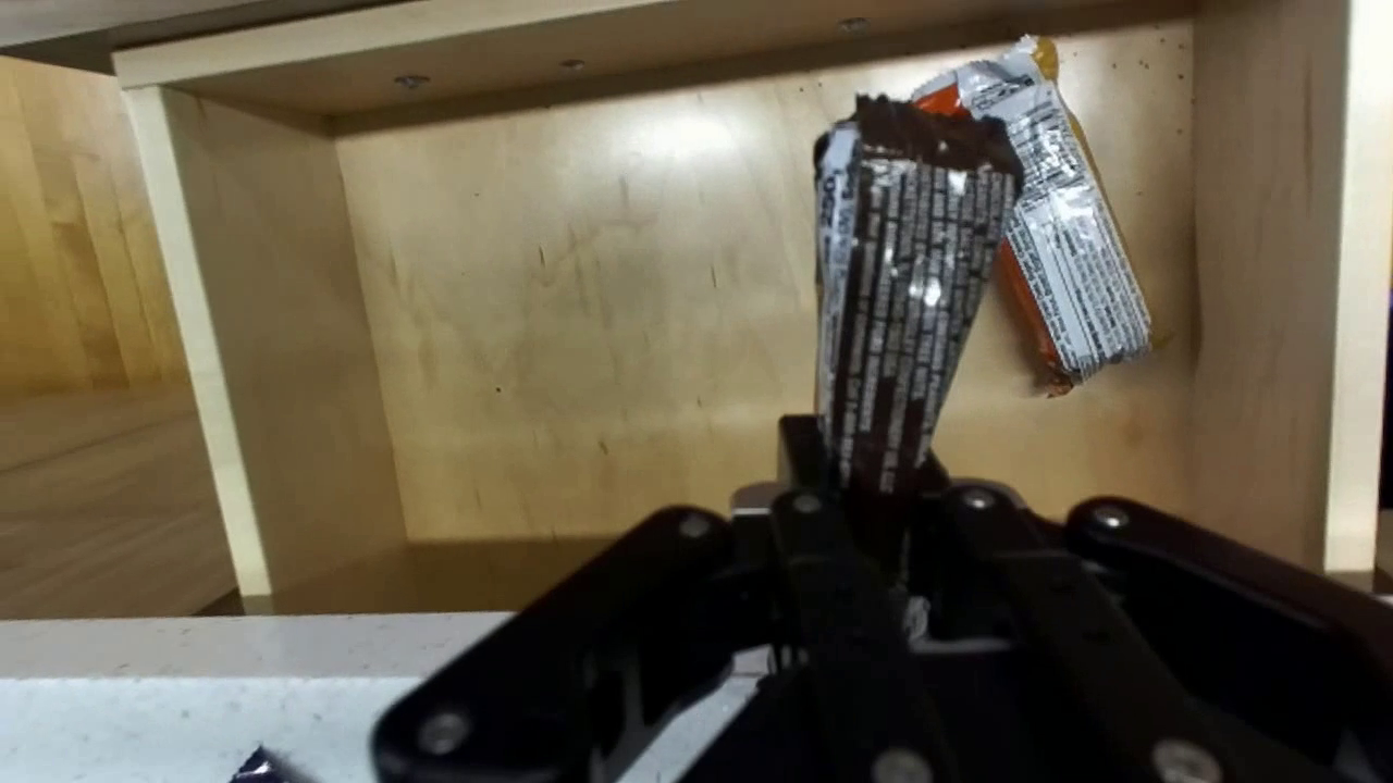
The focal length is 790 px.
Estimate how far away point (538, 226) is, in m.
0.34
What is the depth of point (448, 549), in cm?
37.6
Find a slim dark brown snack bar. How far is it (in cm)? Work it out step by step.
Position in the image: (931, 177)
Edges: (854, 489), (944, 117)
Span in the image = √((944 - 854)² + (489 - 117)²) = 383 px
Real span ≈ 6.5 cm
Distance = focal length × real span / span in the image = 790 × 6.5 / 383 = 13.4 cm
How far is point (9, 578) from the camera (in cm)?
37.6
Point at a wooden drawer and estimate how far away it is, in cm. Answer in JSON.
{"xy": [491, 248], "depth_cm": 34.3}
